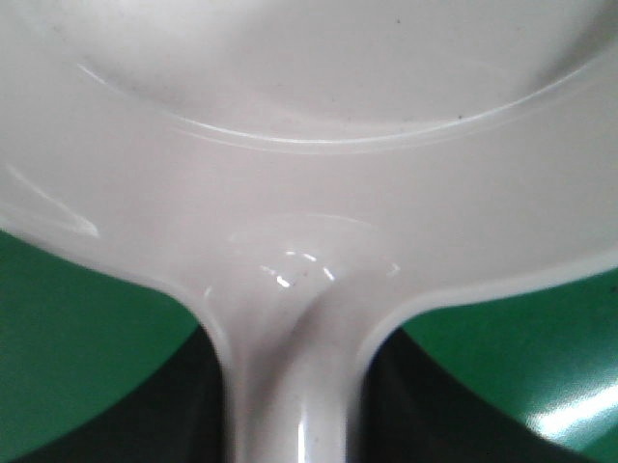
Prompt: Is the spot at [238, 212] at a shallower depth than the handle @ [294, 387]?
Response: no

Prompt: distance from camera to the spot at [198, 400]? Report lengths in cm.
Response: Its depth is about 7.3 centimetres.

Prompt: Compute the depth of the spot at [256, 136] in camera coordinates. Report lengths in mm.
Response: Around 131 millimetres.

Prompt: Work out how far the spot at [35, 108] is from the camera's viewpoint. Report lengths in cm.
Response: Roughly 11.5 centimetres from the viewpoint.

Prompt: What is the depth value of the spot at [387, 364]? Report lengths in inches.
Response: Approximately 3.3 inches.

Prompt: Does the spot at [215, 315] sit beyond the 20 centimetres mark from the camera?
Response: no

